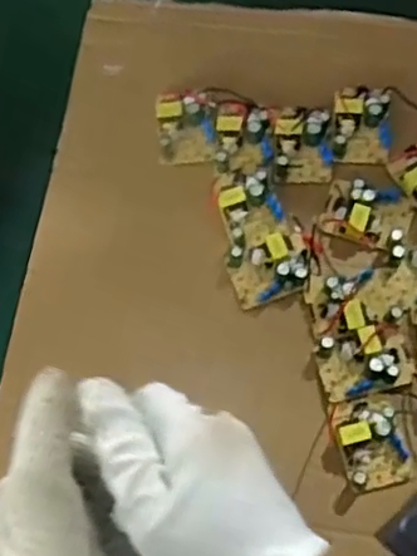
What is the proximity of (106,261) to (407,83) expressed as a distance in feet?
0.74

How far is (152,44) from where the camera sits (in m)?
0.51

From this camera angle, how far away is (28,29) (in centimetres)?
70.5

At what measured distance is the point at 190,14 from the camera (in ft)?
1.67

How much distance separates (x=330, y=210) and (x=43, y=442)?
233mm

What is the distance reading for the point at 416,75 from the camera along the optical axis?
0.49 m

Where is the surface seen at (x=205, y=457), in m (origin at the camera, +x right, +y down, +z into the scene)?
(-0.001, 0.070, 0.284)

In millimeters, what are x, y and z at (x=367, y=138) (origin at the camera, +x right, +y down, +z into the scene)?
(99, -86, 470)

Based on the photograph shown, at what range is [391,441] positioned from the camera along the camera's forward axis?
0.40 metres

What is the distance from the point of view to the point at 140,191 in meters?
0.46

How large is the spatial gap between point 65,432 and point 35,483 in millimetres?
24

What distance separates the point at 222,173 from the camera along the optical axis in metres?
0.47

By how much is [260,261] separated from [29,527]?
0.21 m

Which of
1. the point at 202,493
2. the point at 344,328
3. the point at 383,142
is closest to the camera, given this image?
the point at 202,493

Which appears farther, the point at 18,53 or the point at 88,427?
the point at 18,53

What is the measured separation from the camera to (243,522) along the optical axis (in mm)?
278

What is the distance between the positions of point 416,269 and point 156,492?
8.93 inches

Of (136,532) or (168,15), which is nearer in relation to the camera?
(136,532)

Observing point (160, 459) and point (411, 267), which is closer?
point (160, 459)

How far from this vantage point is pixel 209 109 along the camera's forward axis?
18.63 inches

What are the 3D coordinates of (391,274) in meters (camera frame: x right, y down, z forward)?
(0.107, -0.002, 0.437)

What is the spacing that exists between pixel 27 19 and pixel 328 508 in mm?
525

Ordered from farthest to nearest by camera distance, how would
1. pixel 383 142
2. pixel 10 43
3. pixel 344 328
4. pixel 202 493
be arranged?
pixel 10 43, pixel 383 142, pixel 344 328, pixel 202 493
